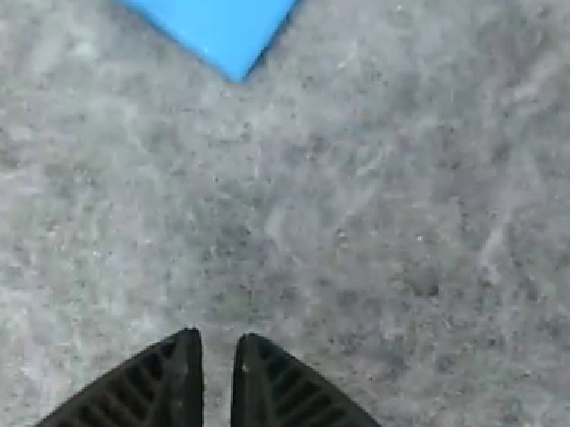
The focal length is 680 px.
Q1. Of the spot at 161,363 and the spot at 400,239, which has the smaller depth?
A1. spot at 161,363

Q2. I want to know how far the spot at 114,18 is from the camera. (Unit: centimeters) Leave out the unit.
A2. 13.4

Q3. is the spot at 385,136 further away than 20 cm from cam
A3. No

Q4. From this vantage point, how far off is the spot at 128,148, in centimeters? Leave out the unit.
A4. 13.6

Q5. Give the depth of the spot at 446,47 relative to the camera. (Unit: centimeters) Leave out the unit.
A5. 14.3

